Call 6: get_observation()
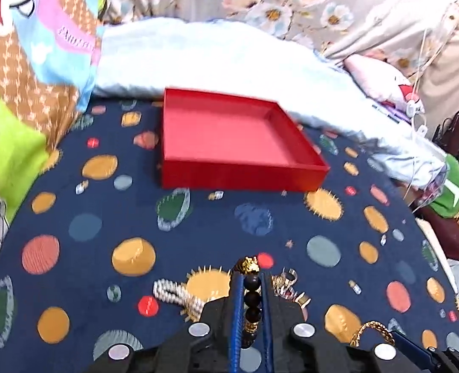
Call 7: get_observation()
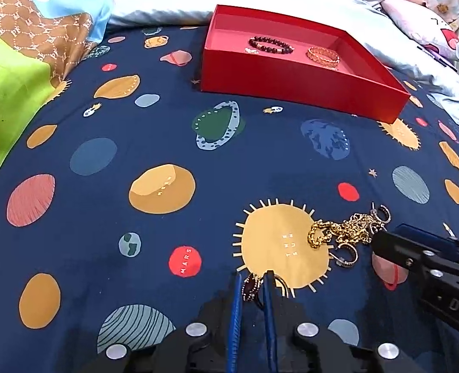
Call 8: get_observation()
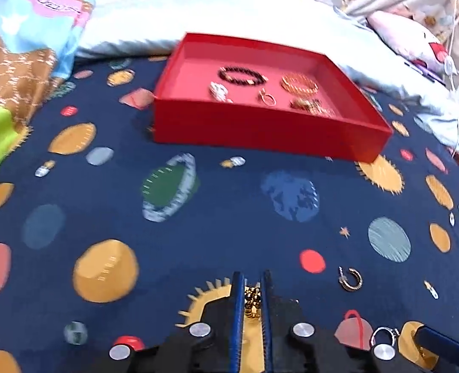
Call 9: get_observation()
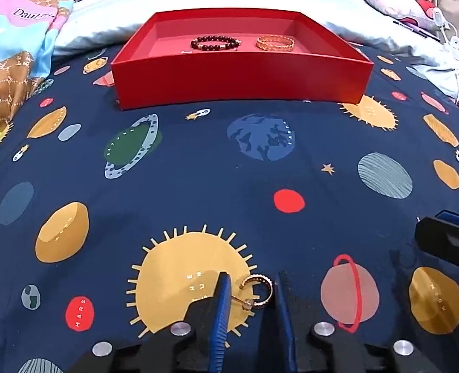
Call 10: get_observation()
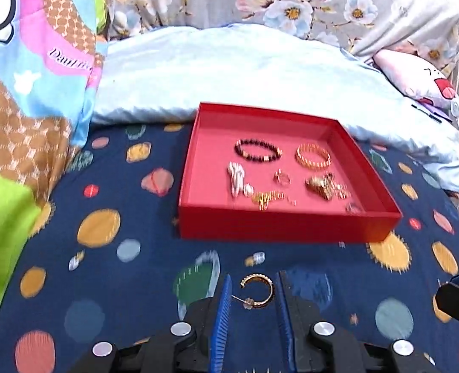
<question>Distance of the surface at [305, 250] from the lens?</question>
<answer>10.2 inches, roughly.</answer>
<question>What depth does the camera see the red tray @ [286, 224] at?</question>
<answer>I'd estimate 9.7 inches.</answer>
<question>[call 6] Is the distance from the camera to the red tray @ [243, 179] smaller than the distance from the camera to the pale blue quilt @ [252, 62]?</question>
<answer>Yes</answer>
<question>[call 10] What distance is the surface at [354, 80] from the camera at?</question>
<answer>Roughly 32.2 inches.</answer>
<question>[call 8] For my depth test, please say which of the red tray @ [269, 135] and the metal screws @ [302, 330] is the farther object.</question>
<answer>Looks like the red tray.</answer>
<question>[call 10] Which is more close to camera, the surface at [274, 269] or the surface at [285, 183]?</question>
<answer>Looks like the surface at [274, 269].</answer>
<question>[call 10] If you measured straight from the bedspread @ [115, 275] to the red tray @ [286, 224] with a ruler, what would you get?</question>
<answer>Around 6.7 inches, point to point.</answer>
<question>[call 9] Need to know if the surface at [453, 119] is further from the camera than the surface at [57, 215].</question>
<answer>Yes</answer>
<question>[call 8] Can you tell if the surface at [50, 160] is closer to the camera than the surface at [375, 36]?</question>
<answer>Yes</answer>
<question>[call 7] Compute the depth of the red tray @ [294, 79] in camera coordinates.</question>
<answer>9.6 inches or so.</answer>
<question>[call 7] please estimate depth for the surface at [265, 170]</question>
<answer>The camera is 7.9 inches from the surface at [265, 170].</answer>
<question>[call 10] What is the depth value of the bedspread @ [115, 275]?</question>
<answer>I'd estimate 8.5 inches.</answer>
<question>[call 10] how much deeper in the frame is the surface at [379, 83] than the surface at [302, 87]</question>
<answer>About 12.1 inches further away.</answer>
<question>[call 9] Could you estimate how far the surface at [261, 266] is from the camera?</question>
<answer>I'd estimate 5.2 inches.</answer>
